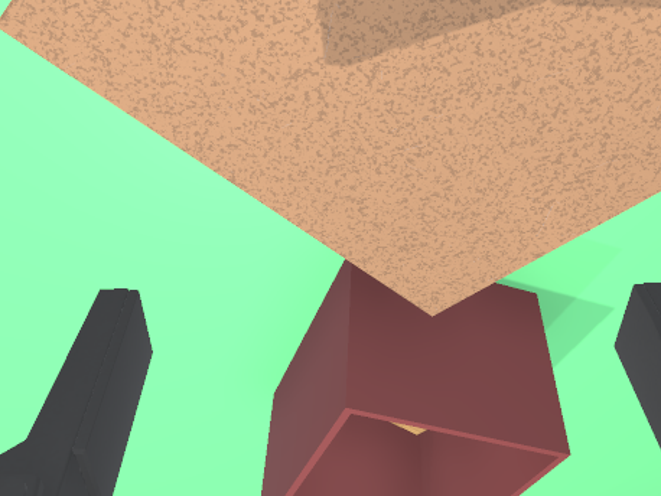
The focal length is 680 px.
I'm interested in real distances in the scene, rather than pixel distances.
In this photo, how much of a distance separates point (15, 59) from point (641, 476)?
48.9 centimetres

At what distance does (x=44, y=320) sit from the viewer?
40.1 centimetres

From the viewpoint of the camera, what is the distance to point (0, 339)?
0.417 metres

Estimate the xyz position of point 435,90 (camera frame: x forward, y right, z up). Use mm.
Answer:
(208, 33, 49)

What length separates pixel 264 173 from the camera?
0.238 m

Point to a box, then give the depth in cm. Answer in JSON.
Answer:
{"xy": [422, 20], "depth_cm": 19.1}

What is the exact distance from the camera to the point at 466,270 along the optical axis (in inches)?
10.66

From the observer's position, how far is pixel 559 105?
0.690 feet

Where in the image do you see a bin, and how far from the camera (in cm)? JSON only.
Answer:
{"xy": [413, 382], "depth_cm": 29.9}

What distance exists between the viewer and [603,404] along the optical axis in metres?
0.438

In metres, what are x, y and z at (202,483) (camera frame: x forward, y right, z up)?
(0.553, -0.099, -0.183)

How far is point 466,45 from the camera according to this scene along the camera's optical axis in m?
0.196

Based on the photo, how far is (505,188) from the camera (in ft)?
0.778
